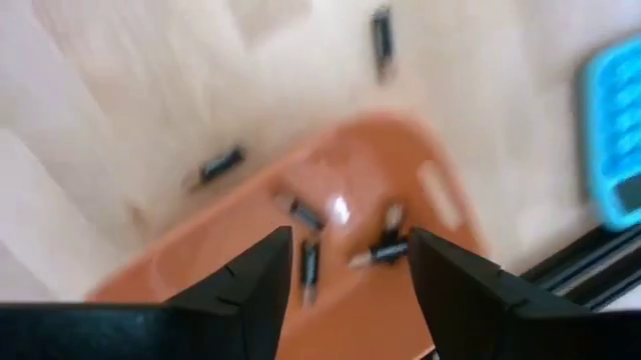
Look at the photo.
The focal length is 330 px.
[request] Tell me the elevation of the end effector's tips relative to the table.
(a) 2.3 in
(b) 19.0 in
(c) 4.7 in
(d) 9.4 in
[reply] (c)
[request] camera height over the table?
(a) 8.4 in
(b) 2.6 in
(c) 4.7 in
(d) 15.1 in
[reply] (a)
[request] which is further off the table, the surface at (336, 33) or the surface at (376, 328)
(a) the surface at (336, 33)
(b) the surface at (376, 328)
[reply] (b)
